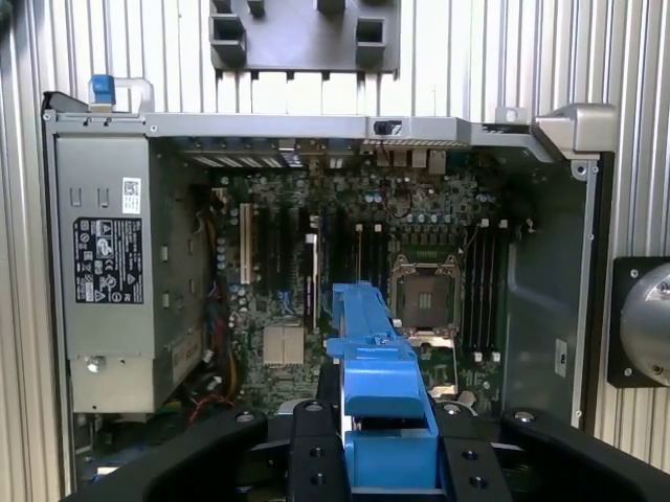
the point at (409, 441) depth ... 10.2 cm
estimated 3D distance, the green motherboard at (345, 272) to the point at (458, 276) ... 12.5 cm
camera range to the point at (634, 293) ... 47.8 cm
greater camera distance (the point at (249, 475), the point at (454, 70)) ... The point at (454, 70)
